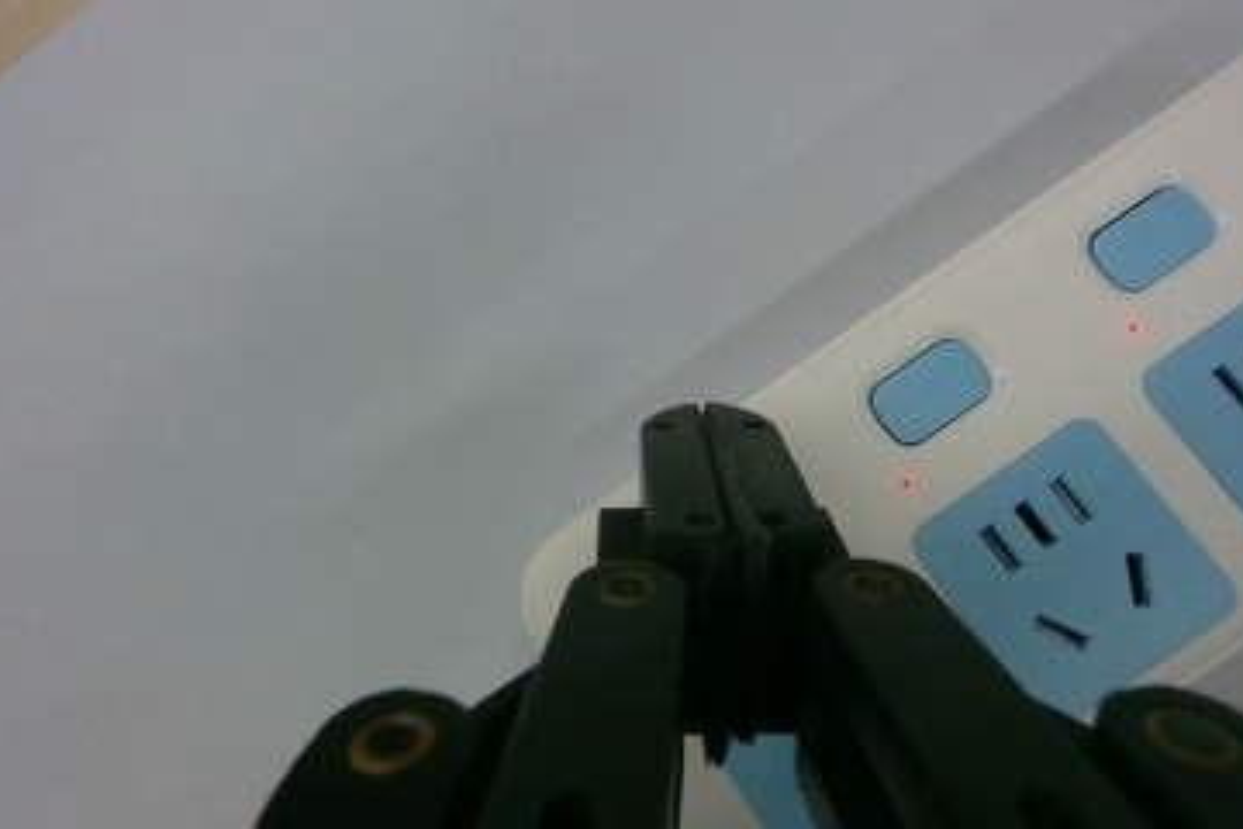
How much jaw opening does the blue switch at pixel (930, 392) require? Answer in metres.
Approximately 0.011 m.
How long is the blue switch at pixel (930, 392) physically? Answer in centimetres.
Approximately 1.8 cm.
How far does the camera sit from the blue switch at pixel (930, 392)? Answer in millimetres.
Approximately 118 mm.
